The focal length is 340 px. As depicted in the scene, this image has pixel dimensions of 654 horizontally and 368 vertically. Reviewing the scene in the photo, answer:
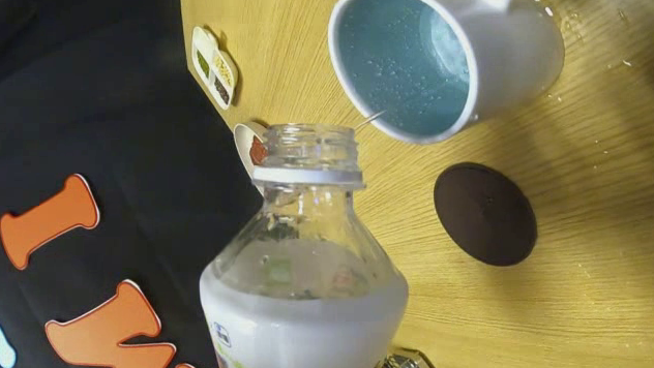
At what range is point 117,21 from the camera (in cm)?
76.0

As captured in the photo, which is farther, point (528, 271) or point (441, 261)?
point (441, 261)

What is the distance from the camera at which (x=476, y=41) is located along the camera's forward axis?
0.098 metres

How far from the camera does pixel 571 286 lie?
0.696 ft

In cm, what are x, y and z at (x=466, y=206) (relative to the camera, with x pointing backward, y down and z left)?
(-27.4, 1.9, -12.0)

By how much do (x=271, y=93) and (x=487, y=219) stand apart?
0.350 meters

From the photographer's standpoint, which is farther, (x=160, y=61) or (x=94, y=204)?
(x=160, y=61)

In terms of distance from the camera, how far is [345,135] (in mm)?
99

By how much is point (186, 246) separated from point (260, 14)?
527 mm

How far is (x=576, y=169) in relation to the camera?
176 millimetres

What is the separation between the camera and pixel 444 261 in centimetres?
34.2

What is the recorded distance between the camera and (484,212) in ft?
0.852

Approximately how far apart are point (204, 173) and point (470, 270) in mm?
588

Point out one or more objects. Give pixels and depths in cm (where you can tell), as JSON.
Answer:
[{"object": "pale wooden table", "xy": [640, 276]}, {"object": "dark coaster", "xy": [484, 214], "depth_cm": 26.1}, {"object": "white cup", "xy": [453, 54], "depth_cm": 17.6}, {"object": "uncapped bottle", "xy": [300, 328], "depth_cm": 7.2}]

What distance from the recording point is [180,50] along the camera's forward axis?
0.800 m

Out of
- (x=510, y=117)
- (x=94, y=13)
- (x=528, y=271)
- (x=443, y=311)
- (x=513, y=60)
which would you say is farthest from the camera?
(x=94, y=13)

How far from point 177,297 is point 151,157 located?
0.359 meters

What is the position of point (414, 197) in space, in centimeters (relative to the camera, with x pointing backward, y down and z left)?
(-33.5, 1.4, -8.8)
